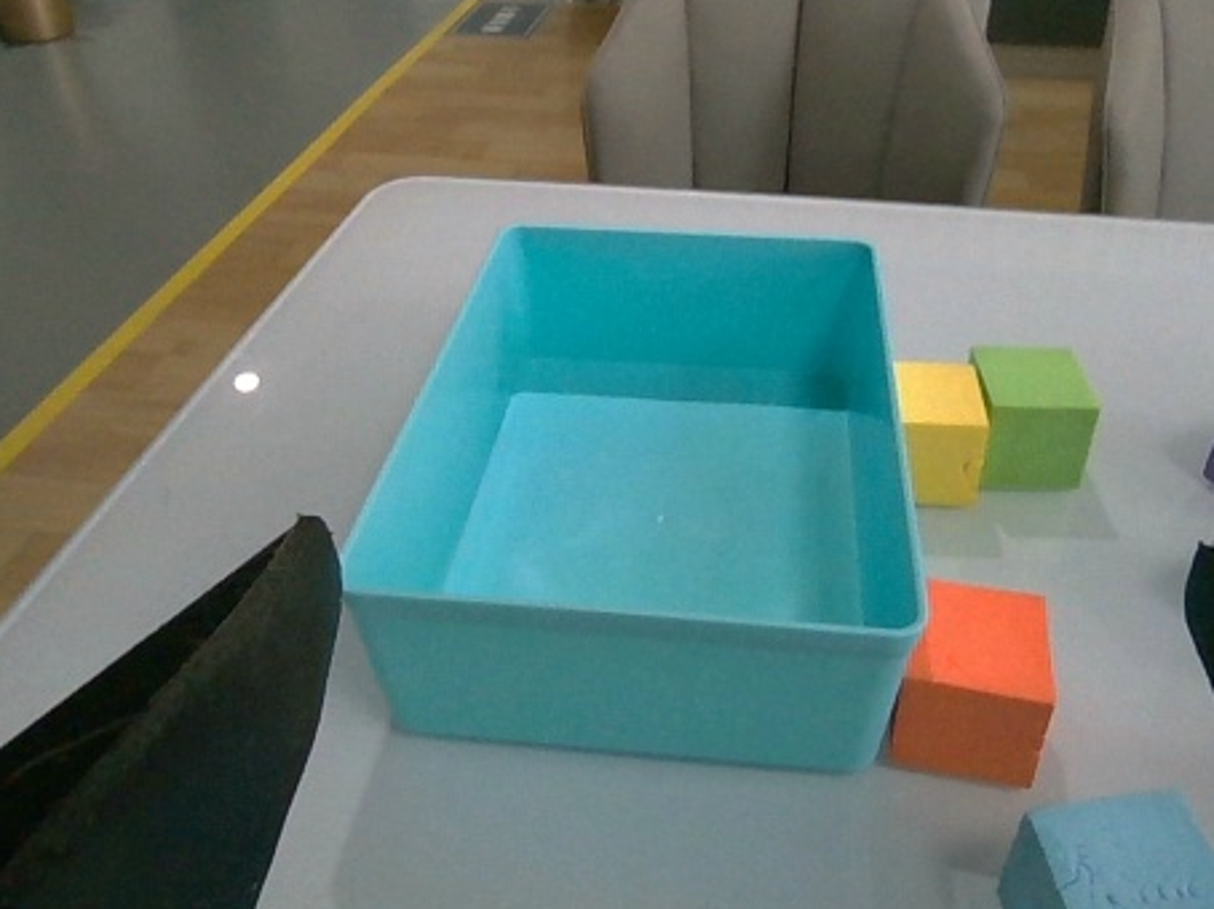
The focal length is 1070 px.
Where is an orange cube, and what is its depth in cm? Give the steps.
Position in the image: (980, 675)
Endpoints: (962, 777), (996, 590)
Apparent size = sqrt((996 - 962)^2 + (777 - 590)^2) = 190 px
Actual size: about 8.1 cm
Distance from the camera = focal length * actual size / apparent size = 1070 * 8.1 / 190 = 45.6 cm
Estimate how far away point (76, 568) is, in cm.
57.4
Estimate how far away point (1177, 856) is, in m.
0.372
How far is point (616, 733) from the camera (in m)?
0.465
